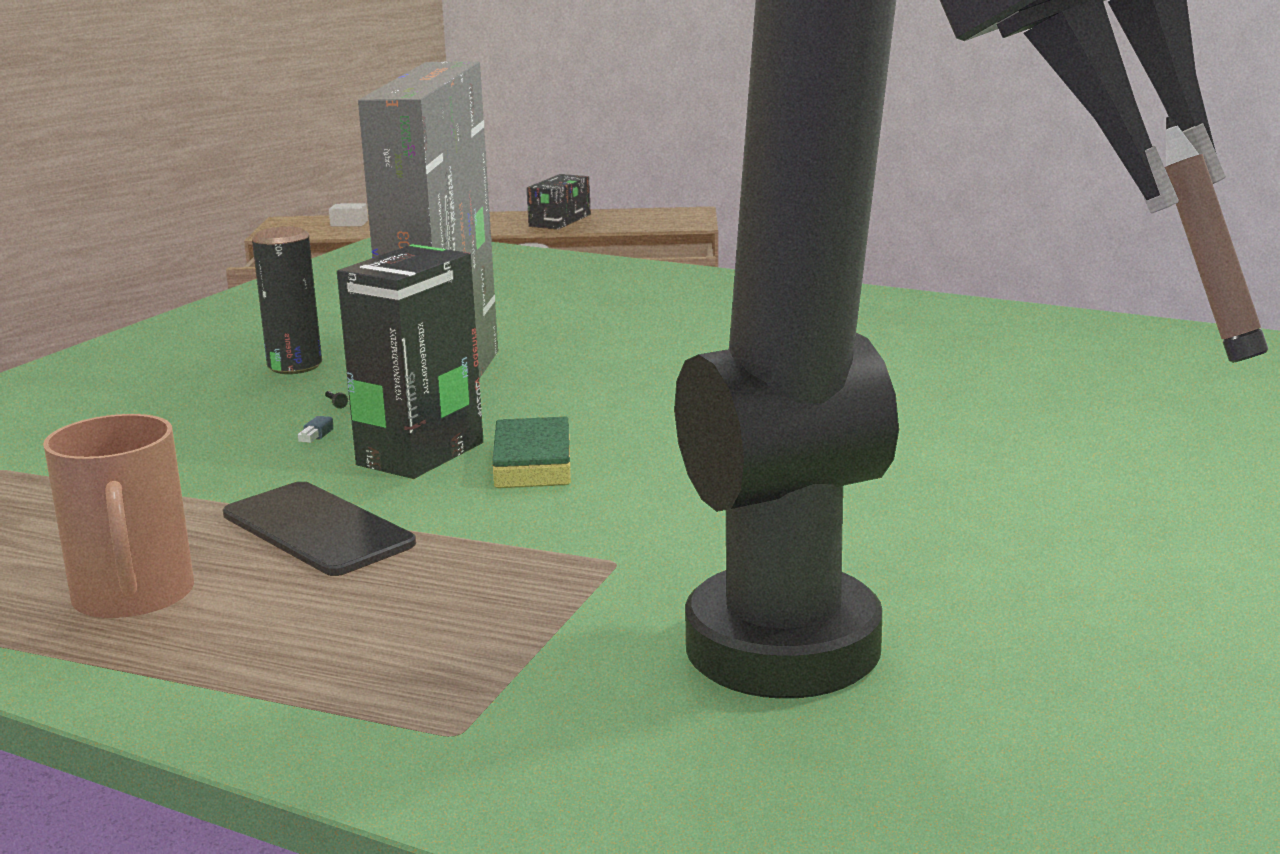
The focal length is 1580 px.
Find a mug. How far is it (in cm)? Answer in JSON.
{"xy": [120, 514], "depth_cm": 99.4}
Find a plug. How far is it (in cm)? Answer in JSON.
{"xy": [316, 429], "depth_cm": 134.4}
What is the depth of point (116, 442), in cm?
108.7
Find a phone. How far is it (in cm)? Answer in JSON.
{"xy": [319, 528], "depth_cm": 115.5}
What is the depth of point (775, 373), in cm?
87.3
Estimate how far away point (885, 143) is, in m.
3.680
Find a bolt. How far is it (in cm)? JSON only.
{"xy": [337, 399], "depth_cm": 141.4}
